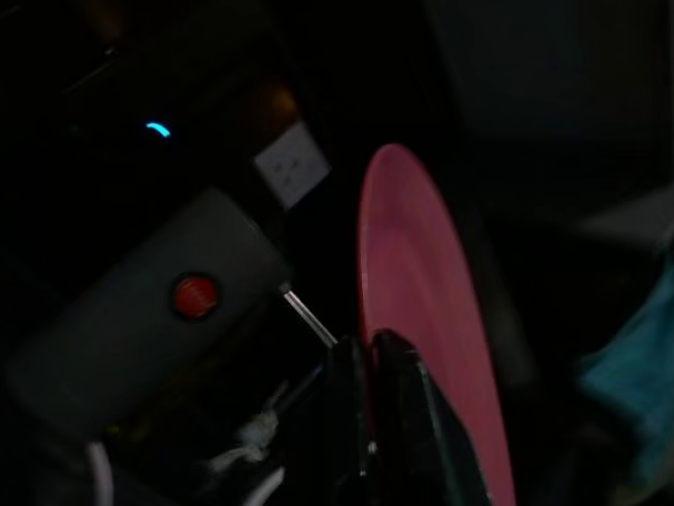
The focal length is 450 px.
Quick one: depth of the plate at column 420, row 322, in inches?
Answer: Looks like 8.3 inches.
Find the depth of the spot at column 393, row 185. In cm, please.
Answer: It's about 19.4 centimetres away.
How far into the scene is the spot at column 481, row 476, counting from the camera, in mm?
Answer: Its depth is about 71 millimetres.
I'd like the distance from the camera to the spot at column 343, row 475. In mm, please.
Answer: Around 65 millimetres.
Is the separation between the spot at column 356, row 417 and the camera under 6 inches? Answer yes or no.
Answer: Yes
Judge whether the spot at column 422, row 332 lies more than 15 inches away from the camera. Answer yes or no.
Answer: No
